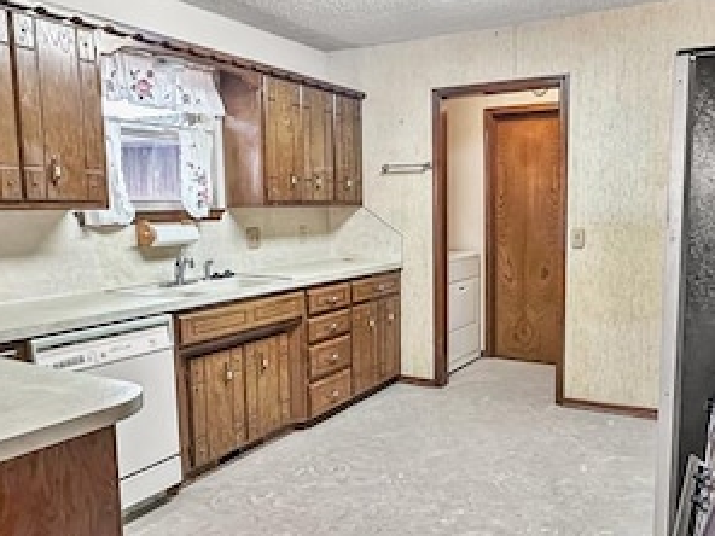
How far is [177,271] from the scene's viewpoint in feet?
11.9

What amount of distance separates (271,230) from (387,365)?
1.28 meters

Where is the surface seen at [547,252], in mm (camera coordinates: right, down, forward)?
(1632, -128, 5267)

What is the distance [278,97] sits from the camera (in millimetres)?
4023

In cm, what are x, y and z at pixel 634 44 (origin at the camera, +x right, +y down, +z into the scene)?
(168, -134, 371)

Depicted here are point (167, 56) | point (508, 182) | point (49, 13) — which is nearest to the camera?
point (49, 13)

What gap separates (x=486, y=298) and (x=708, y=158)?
3631mm

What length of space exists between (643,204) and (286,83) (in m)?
2.35

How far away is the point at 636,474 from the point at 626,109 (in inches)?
84.5

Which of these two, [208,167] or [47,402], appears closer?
[47,402]

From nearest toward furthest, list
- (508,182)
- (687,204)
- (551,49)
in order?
(687,204)
(551,49)
(508,182)

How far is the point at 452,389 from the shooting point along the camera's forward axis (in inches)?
180

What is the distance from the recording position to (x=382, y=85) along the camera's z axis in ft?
15.4

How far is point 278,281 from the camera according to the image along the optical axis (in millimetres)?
3726

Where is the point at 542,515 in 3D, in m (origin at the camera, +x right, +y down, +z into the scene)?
(0.81, 1.07, 2.66)

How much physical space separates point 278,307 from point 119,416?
2.17m

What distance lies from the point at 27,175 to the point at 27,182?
3cm

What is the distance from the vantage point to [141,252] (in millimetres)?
3526

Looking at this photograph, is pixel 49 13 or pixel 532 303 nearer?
pixel 49 13

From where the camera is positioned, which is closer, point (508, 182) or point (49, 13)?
point (49, 13)

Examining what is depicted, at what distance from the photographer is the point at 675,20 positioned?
11.7 ft

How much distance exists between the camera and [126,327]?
275 cm

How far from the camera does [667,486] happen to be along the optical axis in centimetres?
207
